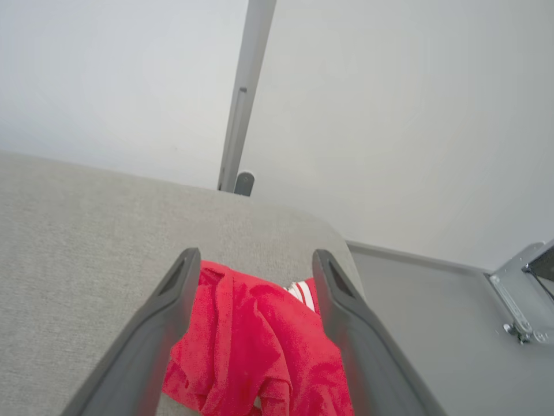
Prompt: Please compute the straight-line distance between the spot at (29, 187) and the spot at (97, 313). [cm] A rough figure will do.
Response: around 21 cm

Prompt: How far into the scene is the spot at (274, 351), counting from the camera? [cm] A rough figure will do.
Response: around 23 cm

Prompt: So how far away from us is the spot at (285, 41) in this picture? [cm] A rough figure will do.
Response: around 51 cm

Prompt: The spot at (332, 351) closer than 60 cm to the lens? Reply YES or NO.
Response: YES

